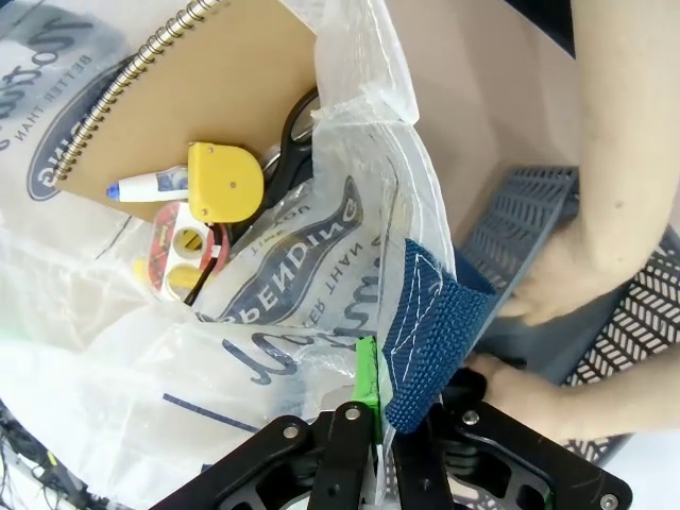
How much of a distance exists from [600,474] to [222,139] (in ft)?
0.942

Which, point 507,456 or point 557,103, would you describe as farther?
point 557,103

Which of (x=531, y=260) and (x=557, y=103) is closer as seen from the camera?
(x=531, y=260)

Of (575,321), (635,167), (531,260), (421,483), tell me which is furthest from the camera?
(575,321)

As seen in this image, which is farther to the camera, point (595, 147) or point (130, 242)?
point (130, 242)

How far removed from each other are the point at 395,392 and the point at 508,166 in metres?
0.291

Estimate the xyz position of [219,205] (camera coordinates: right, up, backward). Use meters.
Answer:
(-0.087, 0.041, -0.263)

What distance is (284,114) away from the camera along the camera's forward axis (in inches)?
10.55

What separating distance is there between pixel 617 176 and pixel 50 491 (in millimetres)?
907

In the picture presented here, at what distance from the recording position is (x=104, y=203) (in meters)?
0.263

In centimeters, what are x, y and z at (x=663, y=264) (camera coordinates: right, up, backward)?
(33.0, -0.1, -29.3)

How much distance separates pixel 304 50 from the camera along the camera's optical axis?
9.09 inches

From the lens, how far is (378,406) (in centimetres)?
10.4

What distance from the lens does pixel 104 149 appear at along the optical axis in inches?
8.96

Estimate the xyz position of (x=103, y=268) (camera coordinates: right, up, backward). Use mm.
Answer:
(-218, -4, -307)

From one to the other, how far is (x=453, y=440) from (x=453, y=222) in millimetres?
271

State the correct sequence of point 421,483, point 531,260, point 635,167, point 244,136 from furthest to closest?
point 244,136
point 531,260
point 635,167
point 421,483

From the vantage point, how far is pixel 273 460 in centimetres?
8.5

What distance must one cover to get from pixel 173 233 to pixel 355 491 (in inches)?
9.89

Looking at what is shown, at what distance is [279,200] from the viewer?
0.939 ft

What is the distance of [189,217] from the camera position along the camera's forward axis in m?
0.271

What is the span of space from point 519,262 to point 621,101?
0.116 m

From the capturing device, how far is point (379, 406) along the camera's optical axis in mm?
104
